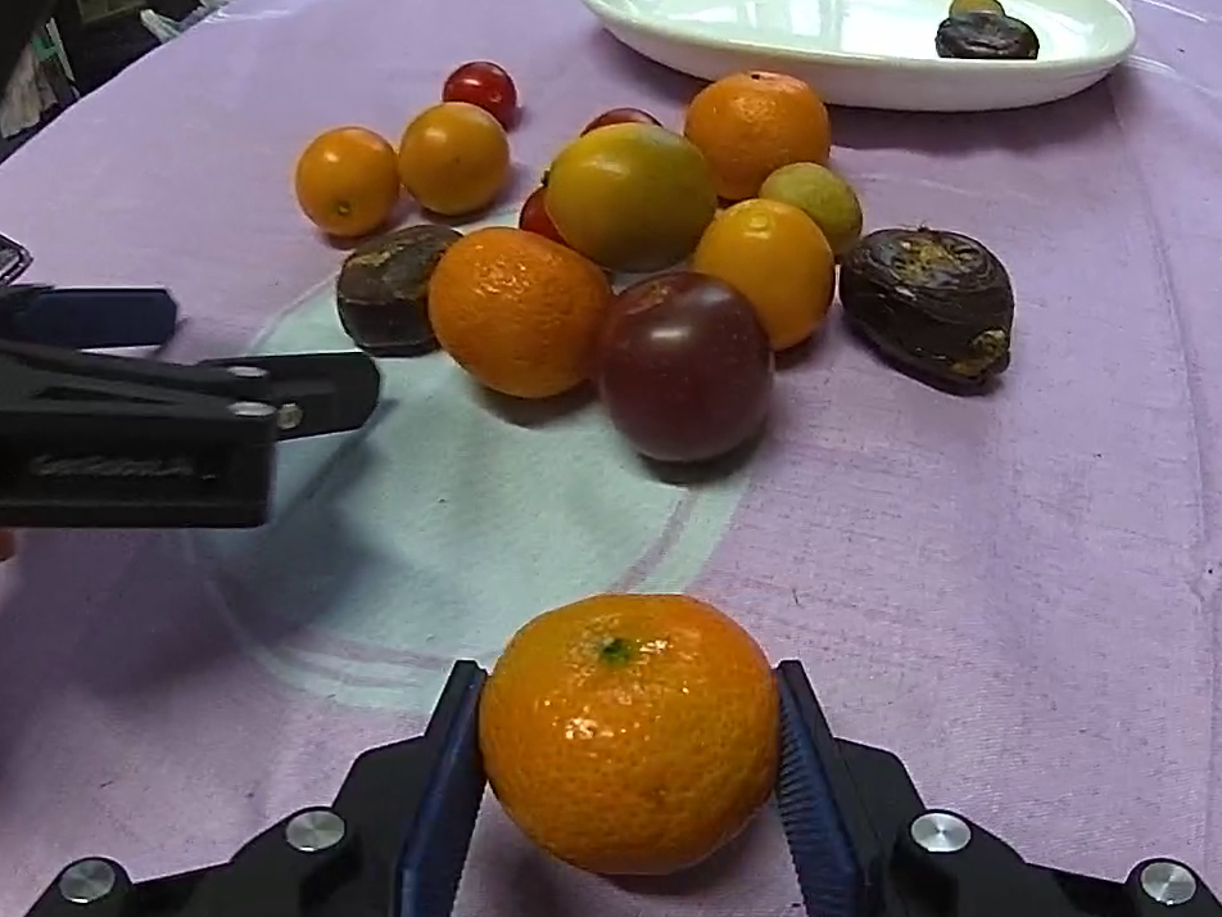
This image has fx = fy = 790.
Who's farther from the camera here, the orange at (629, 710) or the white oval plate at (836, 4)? The farther one is the white oval plate.
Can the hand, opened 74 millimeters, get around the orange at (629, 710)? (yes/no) Yes
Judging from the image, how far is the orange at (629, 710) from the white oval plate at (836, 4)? I'd say 37 centimeters.
